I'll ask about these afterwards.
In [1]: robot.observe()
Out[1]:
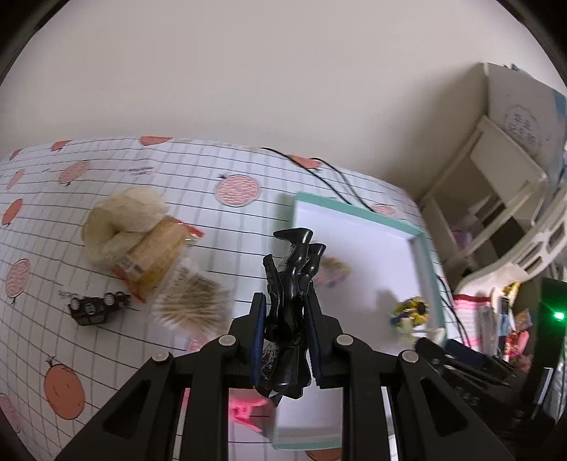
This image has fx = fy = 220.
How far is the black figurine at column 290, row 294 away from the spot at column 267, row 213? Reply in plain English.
The distance is about 7.3 inches.
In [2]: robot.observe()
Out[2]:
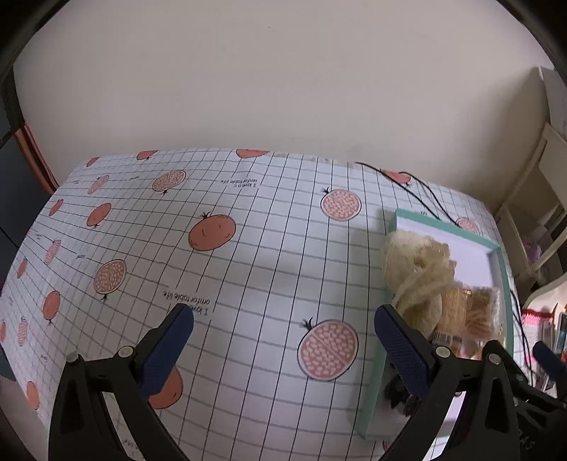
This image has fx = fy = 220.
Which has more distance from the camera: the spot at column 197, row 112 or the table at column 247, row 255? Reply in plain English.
It would be the spot at column 197, row 112.
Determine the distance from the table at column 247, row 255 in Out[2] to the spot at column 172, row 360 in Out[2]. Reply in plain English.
Just about 8.0 inches.
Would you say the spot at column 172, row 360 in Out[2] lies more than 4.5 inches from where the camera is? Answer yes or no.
no
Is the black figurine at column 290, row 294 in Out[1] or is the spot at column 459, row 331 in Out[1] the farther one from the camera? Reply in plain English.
The more distant is the spot at column 459, row 331 in Out[1].
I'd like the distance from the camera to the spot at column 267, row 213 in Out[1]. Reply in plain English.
Approximately 11.4 inches.
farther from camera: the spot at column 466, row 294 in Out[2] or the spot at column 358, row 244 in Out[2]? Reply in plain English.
I think the spot at column 358, row 244 in Out[2].
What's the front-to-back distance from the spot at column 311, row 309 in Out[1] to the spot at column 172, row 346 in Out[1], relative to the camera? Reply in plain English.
The spot at column 172, row 346 in Out[1] is farther by 2.7 inches.
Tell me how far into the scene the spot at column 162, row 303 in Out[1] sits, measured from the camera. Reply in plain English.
I'd say 6.6 inches.
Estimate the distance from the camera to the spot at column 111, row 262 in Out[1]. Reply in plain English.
Around 6.9 inches.
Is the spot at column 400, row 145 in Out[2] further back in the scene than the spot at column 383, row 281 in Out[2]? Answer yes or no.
yes
